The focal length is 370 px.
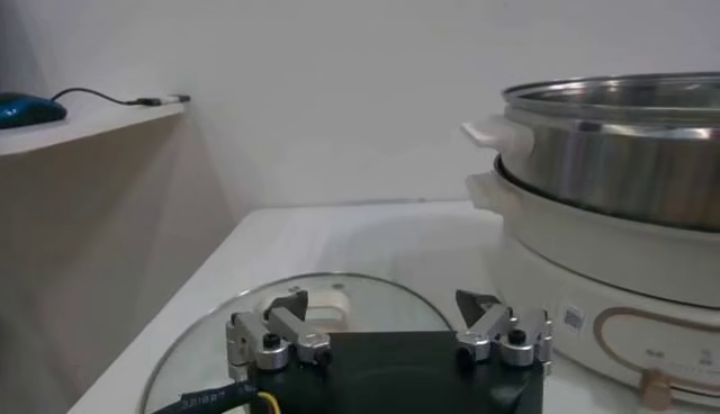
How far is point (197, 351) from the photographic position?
36.5 centimetres

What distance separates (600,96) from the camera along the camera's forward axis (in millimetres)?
422

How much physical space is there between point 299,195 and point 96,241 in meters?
0.453

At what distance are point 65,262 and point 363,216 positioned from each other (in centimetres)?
66.9

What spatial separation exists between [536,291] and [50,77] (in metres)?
0.842

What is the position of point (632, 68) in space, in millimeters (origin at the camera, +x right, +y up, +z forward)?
(433, 229, 587)

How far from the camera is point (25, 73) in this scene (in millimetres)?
652

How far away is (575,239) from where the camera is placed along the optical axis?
280 mm

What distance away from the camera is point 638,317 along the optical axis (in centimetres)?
26.3

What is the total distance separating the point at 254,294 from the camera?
1.481 feet

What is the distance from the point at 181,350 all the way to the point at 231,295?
9.6 centimetres

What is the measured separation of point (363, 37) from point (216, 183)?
380mm

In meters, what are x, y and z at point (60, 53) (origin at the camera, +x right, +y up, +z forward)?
(-0.528, 0.273, 0.636)

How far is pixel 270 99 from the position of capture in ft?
2.114

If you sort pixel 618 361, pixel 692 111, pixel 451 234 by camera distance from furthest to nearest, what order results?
1. pixel 451 234
2. pixel 618 361
3. pixel 692 111

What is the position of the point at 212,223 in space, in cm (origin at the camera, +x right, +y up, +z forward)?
(-30.4, -2.6, 73.9)

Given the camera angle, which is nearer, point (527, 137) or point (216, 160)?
point (527, 137)

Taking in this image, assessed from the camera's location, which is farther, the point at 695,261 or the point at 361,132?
the point at 361,132

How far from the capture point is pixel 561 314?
1.005 feet

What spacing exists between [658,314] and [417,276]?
0.254 metres

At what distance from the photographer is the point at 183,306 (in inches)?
17.36

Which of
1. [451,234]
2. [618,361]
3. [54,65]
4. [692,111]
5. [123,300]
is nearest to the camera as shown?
[692,111]

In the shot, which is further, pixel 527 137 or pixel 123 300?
pixel 123 300
